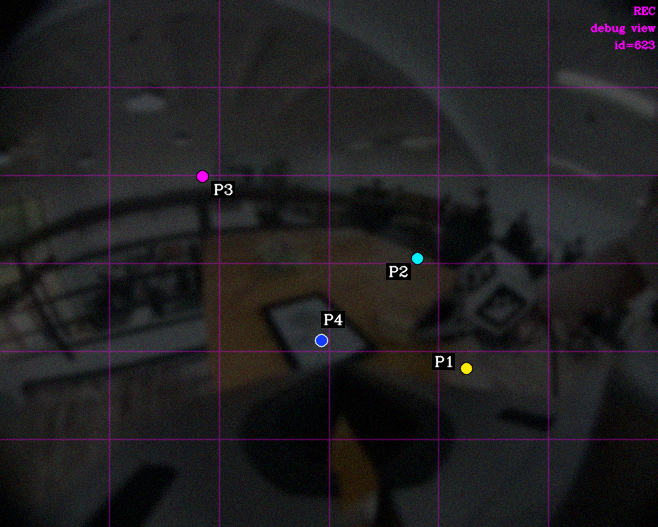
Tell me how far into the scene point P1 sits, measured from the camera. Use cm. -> 25.3 cm
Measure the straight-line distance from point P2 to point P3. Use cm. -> 669.6 cm
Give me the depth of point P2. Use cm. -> 85.9 cm
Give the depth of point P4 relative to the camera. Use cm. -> 29.2 cm
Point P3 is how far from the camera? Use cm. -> 482.2 cm
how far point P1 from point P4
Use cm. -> 29.8 cm
